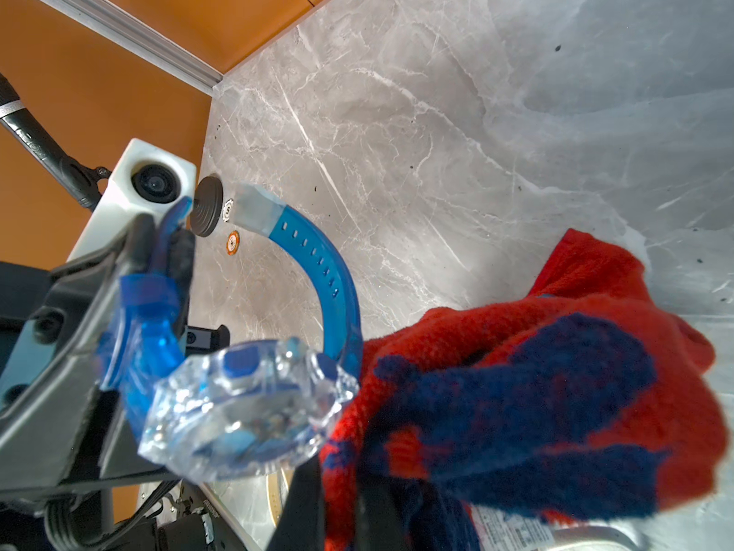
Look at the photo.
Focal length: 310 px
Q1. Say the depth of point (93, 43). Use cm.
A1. 54.7 centimeters

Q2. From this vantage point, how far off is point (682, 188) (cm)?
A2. 19.2 centimeters

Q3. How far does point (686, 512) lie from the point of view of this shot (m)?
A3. 0.177 meters

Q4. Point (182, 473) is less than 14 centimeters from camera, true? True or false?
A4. True

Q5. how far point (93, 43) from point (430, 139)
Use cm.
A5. 68.1 centimeters

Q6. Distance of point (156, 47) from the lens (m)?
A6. 0.606 meters

